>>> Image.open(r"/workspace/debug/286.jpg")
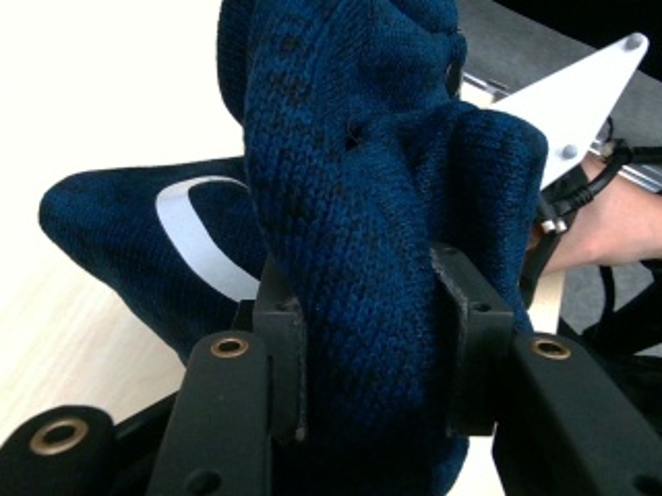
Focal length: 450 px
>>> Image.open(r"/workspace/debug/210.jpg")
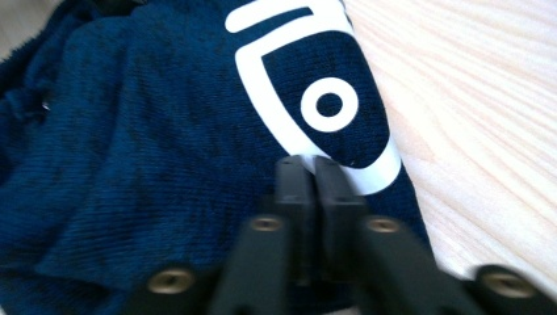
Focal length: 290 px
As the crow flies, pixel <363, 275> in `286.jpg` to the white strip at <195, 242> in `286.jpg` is 4.8 cm.
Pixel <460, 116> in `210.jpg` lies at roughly 14.7 cm from the camera.
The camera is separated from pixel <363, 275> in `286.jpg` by 7.7 cm.
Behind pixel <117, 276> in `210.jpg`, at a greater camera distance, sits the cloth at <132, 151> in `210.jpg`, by 2.8 cm.
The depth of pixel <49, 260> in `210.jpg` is 9.3 cm.
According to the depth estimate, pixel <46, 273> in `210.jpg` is 9.2 cm from the camera.
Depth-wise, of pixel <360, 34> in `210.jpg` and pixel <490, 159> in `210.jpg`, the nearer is pixel <490, 159> in `210.jpg`.
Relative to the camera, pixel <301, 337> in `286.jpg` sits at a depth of 7.7 cm.
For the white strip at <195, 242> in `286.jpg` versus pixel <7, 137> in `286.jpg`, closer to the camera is the white strip at <195, 242> in `286.jpg`.
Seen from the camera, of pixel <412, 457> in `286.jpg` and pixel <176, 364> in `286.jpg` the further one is pixel <176, 364> in `286.jpg`.
